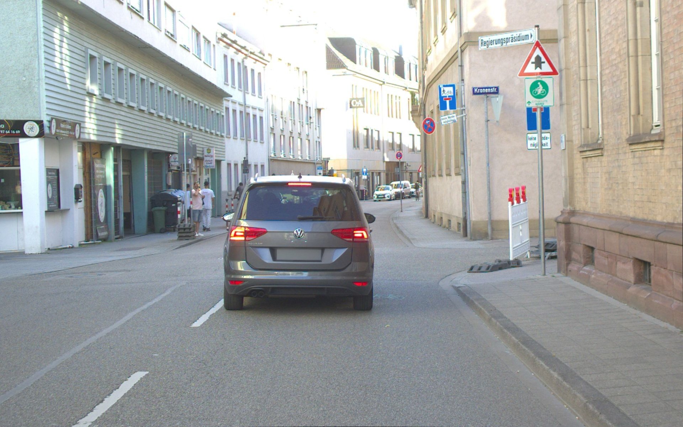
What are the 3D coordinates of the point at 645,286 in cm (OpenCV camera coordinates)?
(327, 82, 1302)

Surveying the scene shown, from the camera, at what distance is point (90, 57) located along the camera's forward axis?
33.0m

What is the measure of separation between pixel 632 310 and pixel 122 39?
26.9 meters

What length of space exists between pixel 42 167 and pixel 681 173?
20.9 m

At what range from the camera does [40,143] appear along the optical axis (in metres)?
29.7

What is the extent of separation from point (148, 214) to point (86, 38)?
473 inches

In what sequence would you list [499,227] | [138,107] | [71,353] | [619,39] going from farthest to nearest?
[138,107] > [499,227] > [619,39] > [71,353]

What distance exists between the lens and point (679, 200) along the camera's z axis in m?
11.7

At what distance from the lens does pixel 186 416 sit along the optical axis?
27.1 feet

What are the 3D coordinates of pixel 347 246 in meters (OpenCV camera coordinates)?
(0.09, 0.41, 13.69)

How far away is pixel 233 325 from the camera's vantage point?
13.3m

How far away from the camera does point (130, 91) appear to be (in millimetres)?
38507

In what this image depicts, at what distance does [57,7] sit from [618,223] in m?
18.9

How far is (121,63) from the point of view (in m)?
36.9

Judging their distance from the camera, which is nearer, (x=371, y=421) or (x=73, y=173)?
(x=371, y=421)

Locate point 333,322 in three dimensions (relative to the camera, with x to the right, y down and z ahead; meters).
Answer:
(-0.07, 1.26, 13.60)

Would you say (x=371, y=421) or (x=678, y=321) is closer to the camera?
(x=371, y=421)

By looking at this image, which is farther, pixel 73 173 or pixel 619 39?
pixel 73 173

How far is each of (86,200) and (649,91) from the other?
22.5 m

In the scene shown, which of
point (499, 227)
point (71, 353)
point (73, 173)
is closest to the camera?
point (71, 353)

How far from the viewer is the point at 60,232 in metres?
31.8

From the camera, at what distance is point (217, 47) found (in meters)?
62.5

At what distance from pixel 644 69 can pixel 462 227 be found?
2191cm
